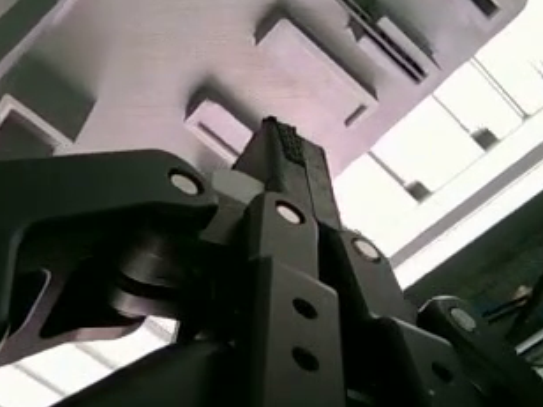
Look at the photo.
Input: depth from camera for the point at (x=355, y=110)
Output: 305 mm.
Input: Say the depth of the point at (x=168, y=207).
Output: 106 mm.
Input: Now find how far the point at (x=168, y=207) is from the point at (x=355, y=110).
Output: 209 mm.
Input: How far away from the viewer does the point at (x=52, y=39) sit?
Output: 294 mm.
